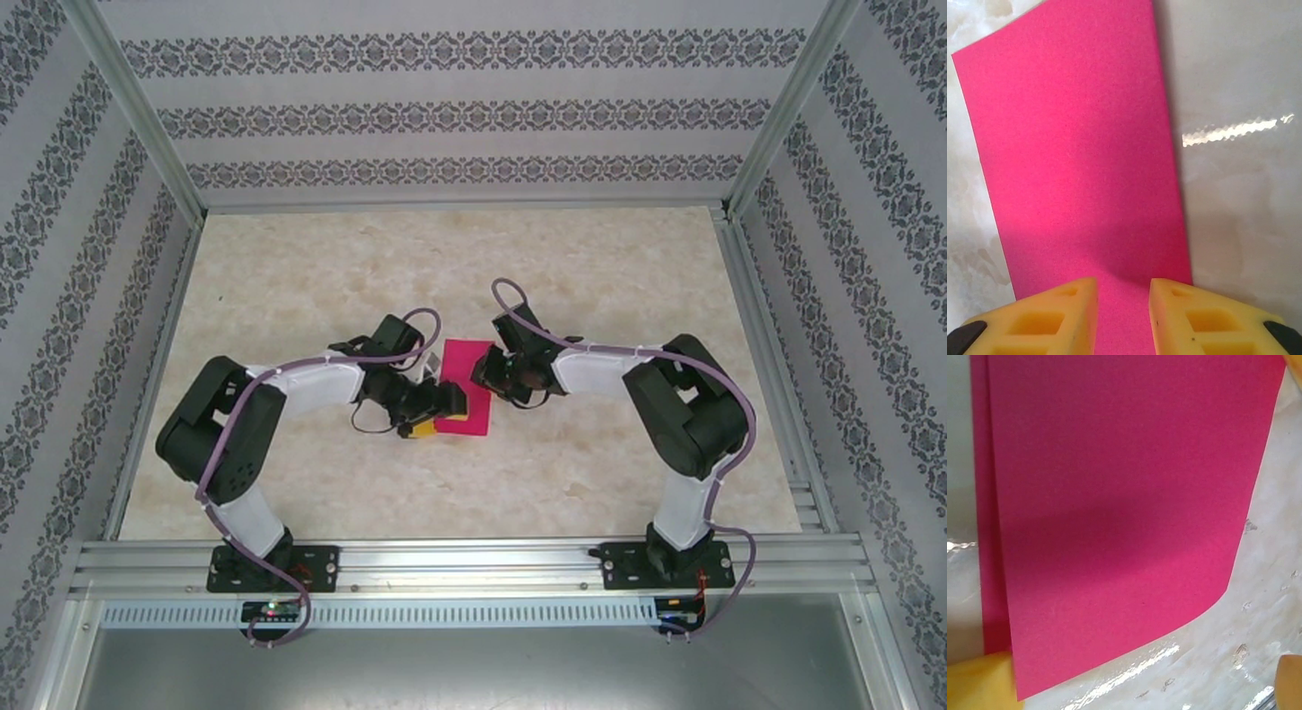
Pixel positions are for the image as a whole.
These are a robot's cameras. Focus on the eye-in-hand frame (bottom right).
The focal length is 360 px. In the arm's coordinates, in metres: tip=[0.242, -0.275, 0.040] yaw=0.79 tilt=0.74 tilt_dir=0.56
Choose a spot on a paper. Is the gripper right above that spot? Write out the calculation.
Paper: pixel (1128, 485)
Where the gripper would land: (1099, 619)
Offset right in the image ≈ 0.013 m
Offset up in the image ≈ 0.041 m
Image right, in the arm's axes = (cos(yaw), sin(yaw)) = (cos(0.79), sin(0.79)) = (0.704, 0.710)
Image up, in the arm's axes = (-sin(yaw), cos(yaw)) = (-0.710, 0.704)
Move = offset right * image right + offset up * image up = 0.013 * (0.704, 0.710) + 0.041 * (-0.710, 0.704) = (-0.020, 0.038) m
Target = tip + move = (0.242, -0.275) + (-0.020, 0.038) = (0.222, -0.237) m
Distance to move = sqrt((-0.020)^2 + 0.038^2) = 0.043 m
Lined up (within 0.02 m)? 0.043 >= 0.02, so no
